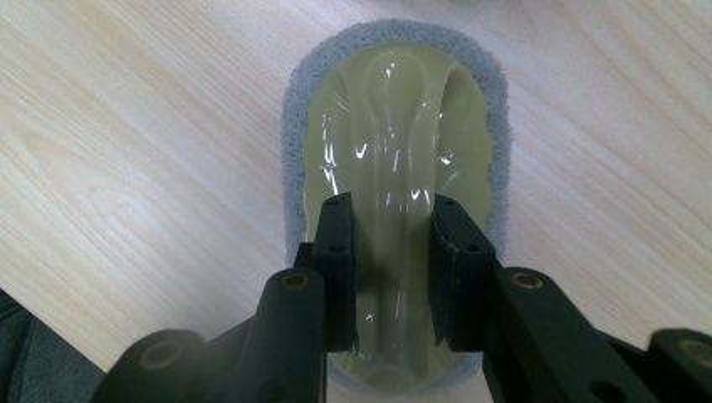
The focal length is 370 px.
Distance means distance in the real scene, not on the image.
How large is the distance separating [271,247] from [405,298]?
0.085 meters

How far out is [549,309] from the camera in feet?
0.206

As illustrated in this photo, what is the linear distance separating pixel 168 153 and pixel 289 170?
2.19 inches

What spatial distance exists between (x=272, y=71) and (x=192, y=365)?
0.124m

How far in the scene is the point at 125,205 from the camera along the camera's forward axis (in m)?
0.166

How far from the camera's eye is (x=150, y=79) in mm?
156

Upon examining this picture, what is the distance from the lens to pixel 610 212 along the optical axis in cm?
14.7

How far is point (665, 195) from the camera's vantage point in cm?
14.4

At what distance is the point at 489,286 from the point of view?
76 millimetres

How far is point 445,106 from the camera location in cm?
11.3

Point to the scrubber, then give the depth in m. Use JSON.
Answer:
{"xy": [395, 133], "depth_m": 0.093}

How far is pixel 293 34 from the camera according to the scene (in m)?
0.148

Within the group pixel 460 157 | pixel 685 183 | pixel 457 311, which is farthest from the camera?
pixel 685 183

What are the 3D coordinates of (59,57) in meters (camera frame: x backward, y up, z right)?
(-0.160, 0.063, -0.130)

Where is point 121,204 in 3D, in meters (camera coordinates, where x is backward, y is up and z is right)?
(-0.166, -0.001, -0.107)

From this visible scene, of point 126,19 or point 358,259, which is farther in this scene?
point 126,19

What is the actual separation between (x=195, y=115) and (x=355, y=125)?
0.094 meters
